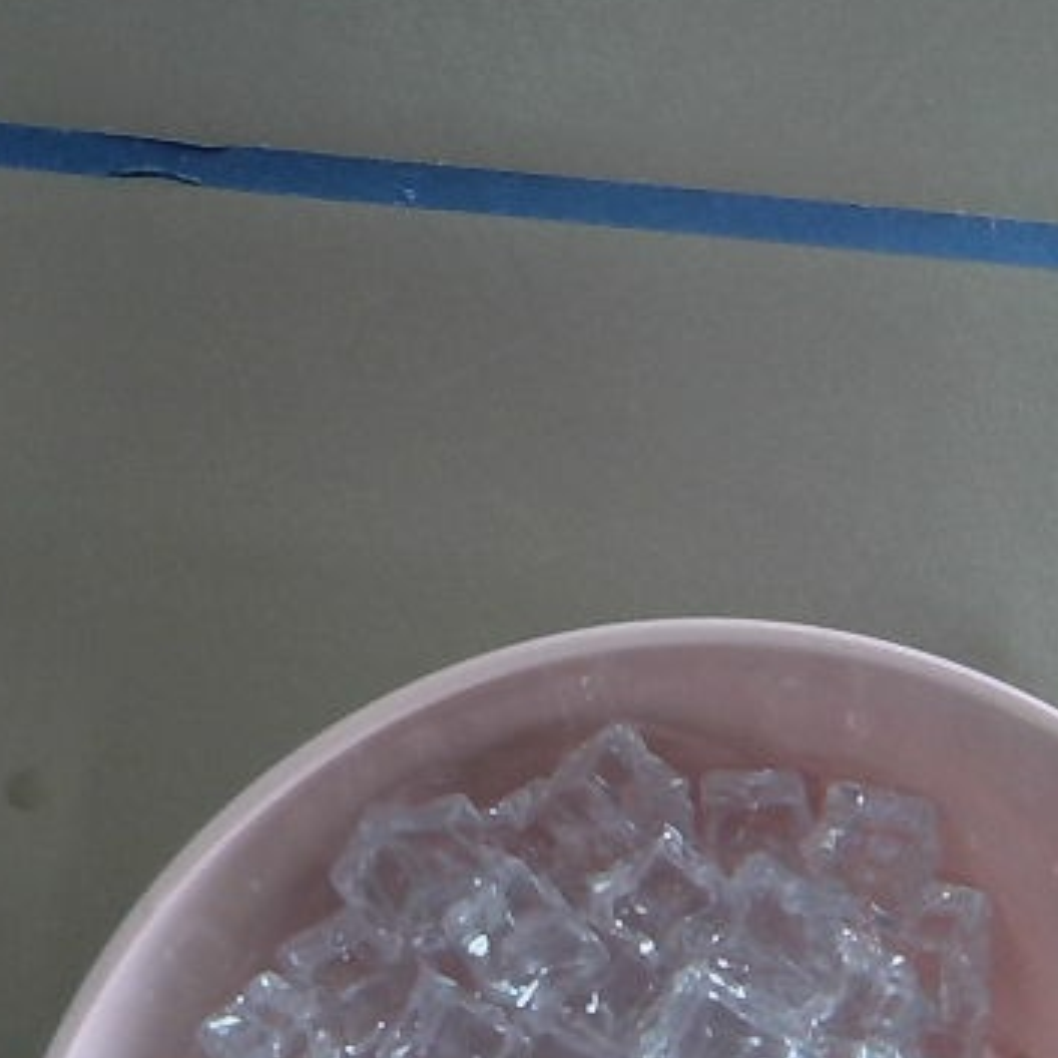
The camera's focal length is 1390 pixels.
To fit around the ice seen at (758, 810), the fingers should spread 20 mm.
